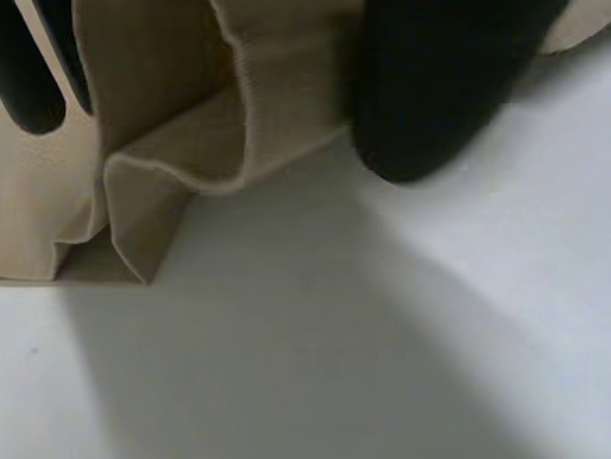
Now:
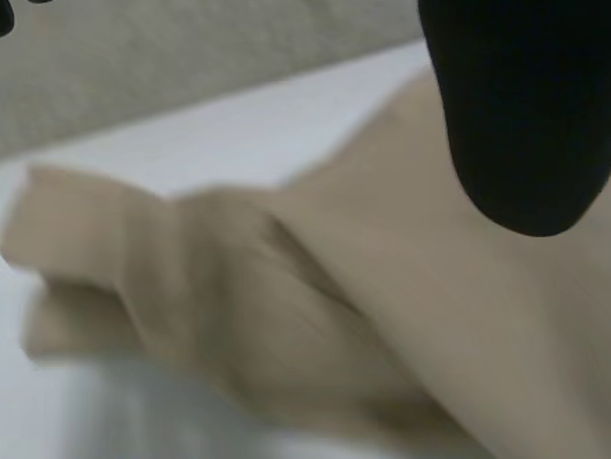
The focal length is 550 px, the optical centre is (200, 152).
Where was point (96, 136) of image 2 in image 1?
out of view
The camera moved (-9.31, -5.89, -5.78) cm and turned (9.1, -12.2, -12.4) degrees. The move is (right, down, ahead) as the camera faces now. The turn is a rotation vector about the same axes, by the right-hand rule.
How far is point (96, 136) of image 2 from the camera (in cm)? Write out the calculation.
Match in image 1: out of view, so can't triangulate
Depth by eye ≈ 72.6 cm
